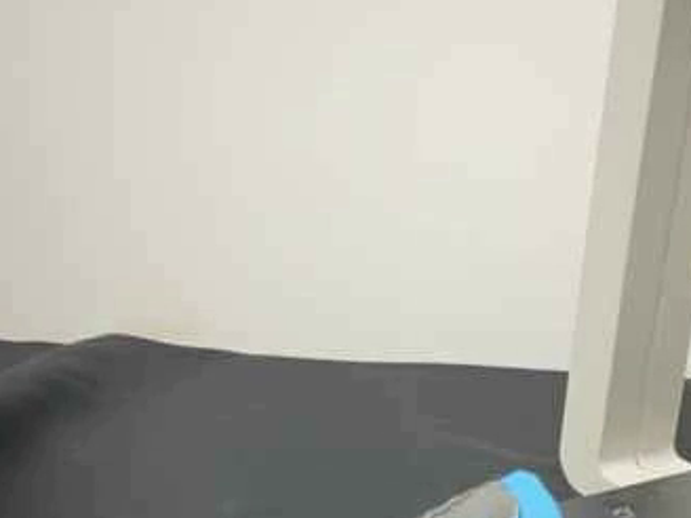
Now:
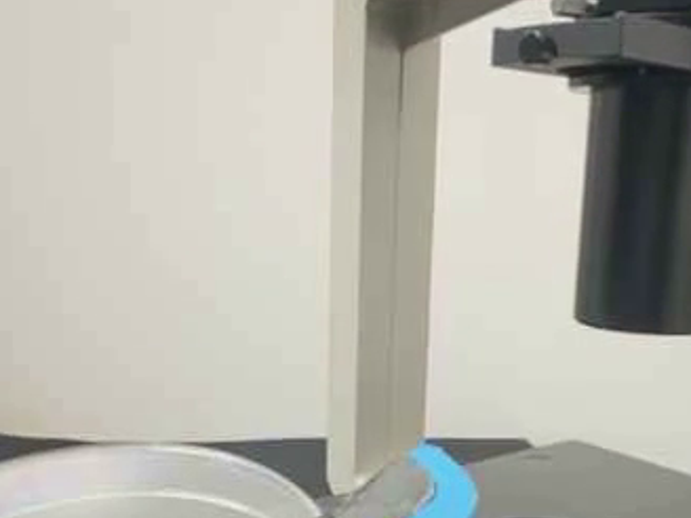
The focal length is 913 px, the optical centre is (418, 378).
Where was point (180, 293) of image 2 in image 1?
[340, 206]
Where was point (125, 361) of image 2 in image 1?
[282, 274]
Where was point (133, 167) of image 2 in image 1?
[300, 68]
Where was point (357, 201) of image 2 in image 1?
[639, 132]
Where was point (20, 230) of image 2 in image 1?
[183, 133]
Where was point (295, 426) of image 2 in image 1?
[451, 352]
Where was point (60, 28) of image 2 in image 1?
out of view
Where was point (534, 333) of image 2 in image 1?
out of view
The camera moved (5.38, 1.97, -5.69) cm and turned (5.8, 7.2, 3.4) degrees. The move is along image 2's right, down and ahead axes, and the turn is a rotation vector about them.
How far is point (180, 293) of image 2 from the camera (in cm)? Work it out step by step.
Match in image 1: (340, 206)
Lens distortion: small
With the camera's turn undone = (340, 206) rotated by (-5.8, -7.2, -3.4) degrees = (217, 306)
Disparity in x = 217 − 180 = 37 px
Pixels from centre = 217 − 418 = -201 px
Depth = (focal length × move right − pixels from centre × move ahead) / disparity = (913 × 5.38 − (-201) × (-5.69)) / 37 = (4911.94 − 1143.69) / 37 = 3768.25 / 37 = 101.8 cm
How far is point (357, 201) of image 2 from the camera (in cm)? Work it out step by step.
Match in image 1: (639, 132)
Lens distortion: small
With the camera's turn undone = (639, 132) rotated by (-5.8, -7.2, -3.4) degrees = (505, 224)
Disparity in x = 505 − 357 = 148 px
Pixels from centre = 505 − 418 = 87 px
Depth = (focal length × move right − pixels from centre × move ahead) / disparity = (913 × 5.38 − 87 × (-5.69)) / 148 = (4911.94 − (-495.03)) / 148 = 5406.97 / 148 = 36.5 cm
